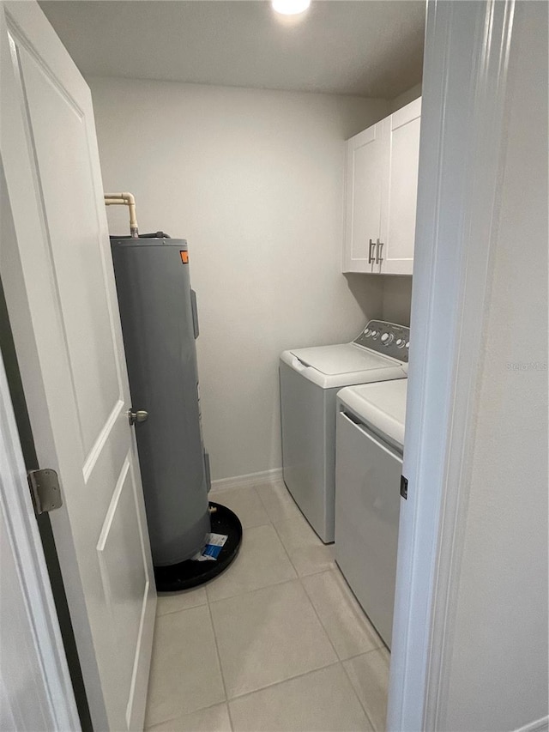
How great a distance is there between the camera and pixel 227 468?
2578 millimetres

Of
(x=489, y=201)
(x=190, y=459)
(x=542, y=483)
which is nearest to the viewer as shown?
(x=489, y=201)

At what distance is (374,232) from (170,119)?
1.20 m

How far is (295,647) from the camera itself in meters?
1.55

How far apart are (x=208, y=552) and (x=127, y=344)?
114 centimetres

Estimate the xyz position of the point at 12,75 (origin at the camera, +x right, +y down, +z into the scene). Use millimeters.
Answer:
(-441, -487, 662)

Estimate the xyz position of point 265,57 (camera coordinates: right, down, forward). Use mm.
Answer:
(-40, -1377, 1761)

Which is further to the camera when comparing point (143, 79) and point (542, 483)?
point (143, 79)

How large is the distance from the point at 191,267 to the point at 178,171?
49 cm

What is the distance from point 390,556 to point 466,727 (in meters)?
0.46

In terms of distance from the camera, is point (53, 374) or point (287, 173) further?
point (287, 173)

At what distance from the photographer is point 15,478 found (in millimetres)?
643

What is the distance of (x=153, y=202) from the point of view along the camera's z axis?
6.82ft

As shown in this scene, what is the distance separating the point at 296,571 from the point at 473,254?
173cm

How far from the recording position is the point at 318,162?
2.29 meters

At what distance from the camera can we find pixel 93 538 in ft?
2.94

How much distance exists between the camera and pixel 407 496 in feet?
3.00

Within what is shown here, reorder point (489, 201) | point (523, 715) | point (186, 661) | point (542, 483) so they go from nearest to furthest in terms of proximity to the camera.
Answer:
point (489, 201)
point (542, 483)
point (523, 715)
point (186, 661)

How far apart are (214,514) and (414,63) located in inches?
99.7

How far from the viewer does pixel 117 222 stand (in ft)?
6.77

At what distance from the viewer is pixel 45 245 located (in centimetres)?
75

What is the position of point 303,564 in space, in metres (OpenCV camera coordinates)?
(0.14, 0.99, 1.97)

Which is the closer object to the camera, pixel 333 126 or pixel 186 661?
pixel 186 661
